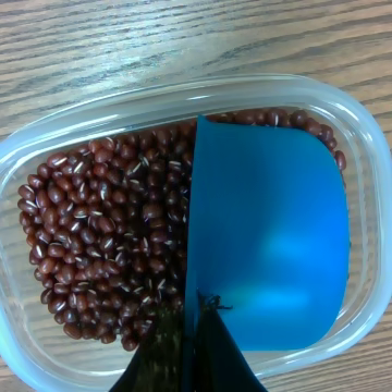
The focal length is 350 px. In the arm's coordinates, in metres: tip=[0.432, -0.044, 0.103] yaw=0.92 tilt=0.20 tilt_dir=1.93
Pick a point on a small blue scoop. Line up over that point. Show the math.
Small blue scoop: pixel (271, 239)
Spot straight below the gripper: (183, 246)
Error right in the image: about 0.024 m
Error up in the image: about 0.018 m
Image right, in the arm's axes = (cos(yaw), sin(yaw)) = (cos(0.92), sin(0.92)) = (0.606, 0.796)
Image up, in the arm's axes = (-sin(yaw), cos(yaw)) = (-0.796, 0.606)
Move = error right * image right + error up * image up = 0.024 * (0.606, 0.796) + 0.018 * (-0.796, 0.606) = (0.000, 0.030) m
Target = tip + move = (0.432, -0.044) + (0.000, 0.030) = (0.432, -0.014) m
Length of the move = sqrt(0.000^2 + 0.030^2) = 0.030 m
Lined up to begin with (within 0.02 m)? 0.030 >= 0.02, so no
